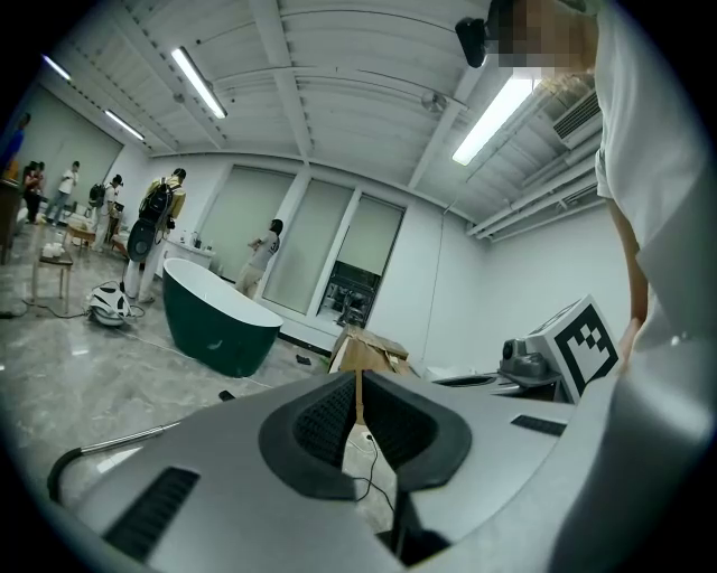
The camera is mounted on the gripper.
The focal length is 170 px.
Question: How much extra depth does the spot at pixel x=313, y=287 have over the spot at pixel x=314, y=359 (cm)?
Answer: ~46 cm.

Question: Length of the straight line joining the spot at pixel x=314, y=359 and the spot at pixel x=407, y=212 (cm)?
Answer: ~257 cm.

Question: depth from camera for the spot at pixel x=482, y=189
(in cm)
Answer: ~187 cm.

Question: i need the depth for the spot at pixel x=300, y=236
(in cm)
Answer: ~258 cm.

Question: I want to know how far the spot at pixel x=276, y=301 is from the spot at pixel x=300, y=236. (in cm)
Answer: ~111 cm.

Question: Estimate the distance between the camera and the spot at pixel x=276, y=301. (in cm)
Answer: ~251 cm.

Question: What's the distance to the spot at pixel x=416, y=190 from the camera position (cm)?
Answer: ~230 cm.

